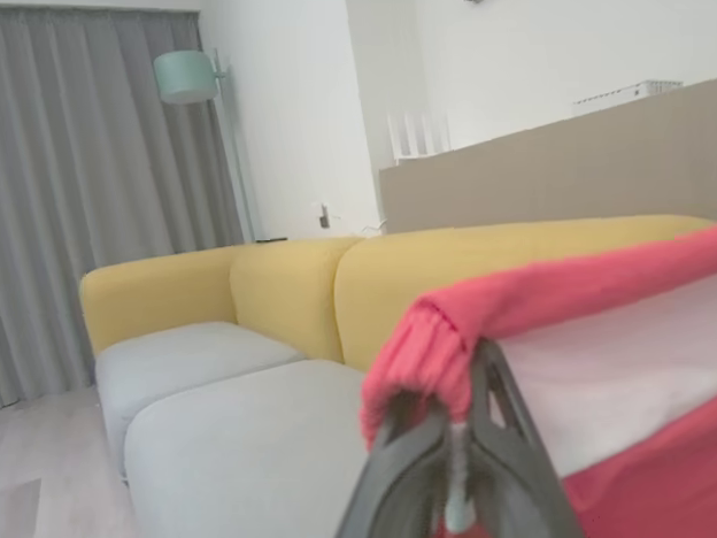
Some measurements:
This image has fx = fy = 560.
Compute the depth of pixel <109, 102> in camera coordinates. Answer: 3.41 m
How much distance separates the camera from pixel <495, 123>? Answer: 1.75 m
distance camera pixel <623, 158> Answer: 1.05 m
How far from pixel <109, 102> is pixel <135, 473>? Answer: 2.74 m
Pixel <135, 473> closer than 0.6 m to the lens? Answer: No
In this picture, how far from the camera is pixel <245, 225>? Answer: 3.57 m
What is the distance between pixel <623, 158> and pixel <495, 123>, measured point to point? Answer: 0.75 m
